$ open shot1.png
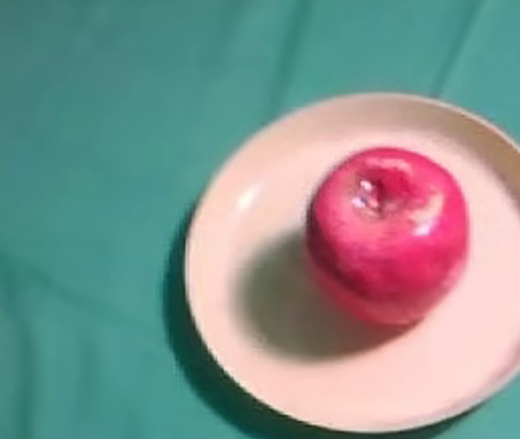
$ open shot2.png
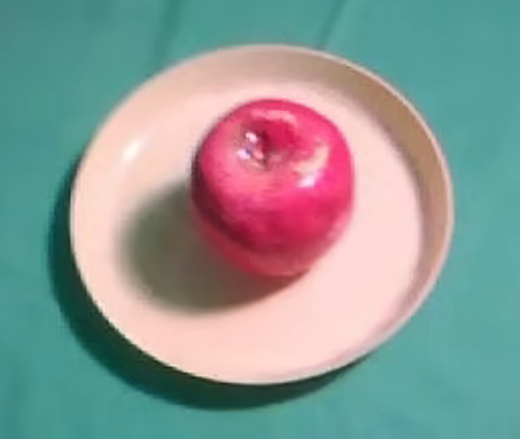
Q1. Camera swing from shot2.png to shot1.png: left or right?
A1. left

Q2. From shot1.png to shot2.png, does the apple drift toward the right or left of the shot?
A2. left

